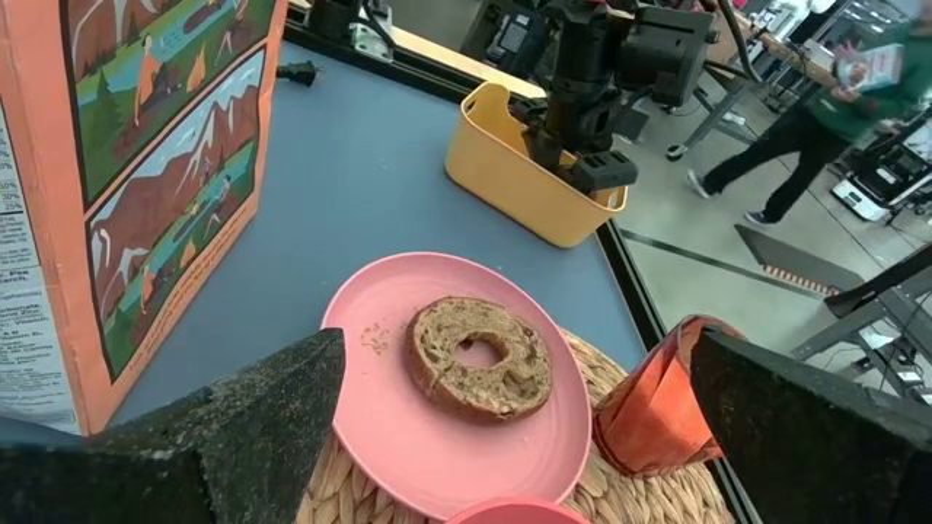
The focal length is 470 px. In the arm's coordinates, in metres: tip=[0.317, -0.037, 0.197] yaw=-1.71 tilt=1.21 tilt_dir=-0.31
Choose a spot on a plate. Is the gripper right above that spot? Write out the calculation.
Plate: at (444, 463)
Where the gripper would land: below the image
Gap right in the image ≈ 0.056 m
Gap up in the image ≈ 0.055 m
Image right, in the arm's axes = (cos(yaw), sin(yaw)) = (cos(-1.71), sin(-1.71)) = (-0.139, -0.990)
Image up, in the arm's axes = (-sin(yaw), cos(yaw)) = (0.990, -0.139)
Move = gap right · image right + gap up · image up = 0.056 · (-0.139, -0.990) + 0.055 · (0.990, -0.139) = (0.047, -0.063) m
Goal = tip + move = (0.317, -0.037) + (0.047, -0.063) = (0.364, -0.100) m
Distance to move = √(0.047² + (-0.063)²) = 0.079 m
Lined up (within 0.02 m)? 0.079 ≥ 0.02, so no
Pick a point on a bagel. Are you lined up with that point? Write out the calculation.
Bagel: at (492, 395)
Where the gripper would land: below the image
Gap right in the image ≈ 0.079 m
Gap up in the image ≈ 0.097 m
Image right, in the arm's axes = (cos(yaw), sin(yaw)) = (cos(-1.71), sin(-1.71)) = (-0.139, -0.990)
Image up, in the arm's axes = (-sin(yaw), cos(yaw)) = (0.990, -0.139)
Move = gap right · image right + gap up · image up = 0.079 · (-0.139, -0.990) + 0.097 · (0.990, -0.139) = (0.085, -0.092) m
Goal = tip + move = (0.317, -0.037) + (0.085, -0.092) = (0.402, -0.129) m
Distance to move = √(0.085² + (-0.092)²) = 0.125 m
Lined up (within 0.02 m)? 0.125 ≥ 0.02, so no
